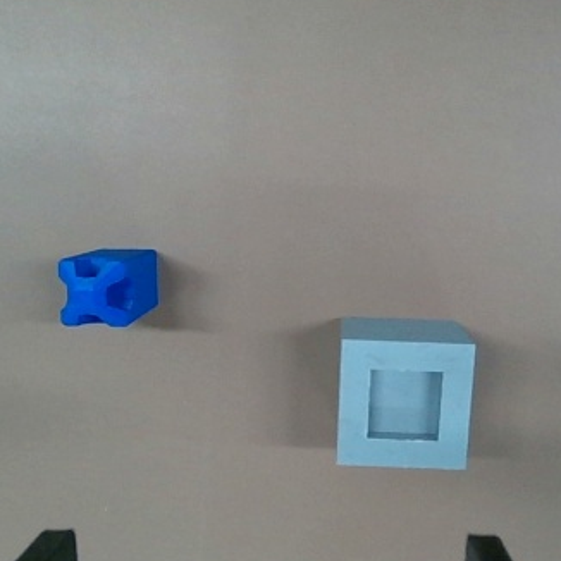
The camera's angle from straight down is 8 deg.
